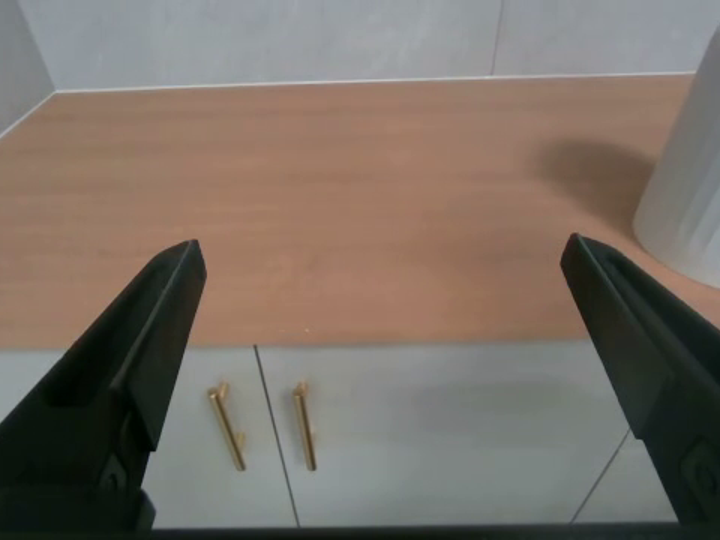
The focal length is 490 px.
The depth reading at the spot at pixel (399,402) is 18.9 inches.
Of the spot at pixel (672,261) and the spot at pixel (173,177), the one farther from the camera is the spot at pixel (173,177).
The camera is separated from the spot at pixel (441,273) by 18.1 inches.
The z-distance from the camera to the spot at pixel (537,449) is 22.7 inches.
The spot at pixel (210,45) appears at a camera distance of 31.9 inches.
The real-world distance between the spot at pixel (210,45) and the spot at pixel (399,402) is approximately 26.4 inches.
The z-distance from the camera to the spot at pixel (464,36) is 32.3 inches.
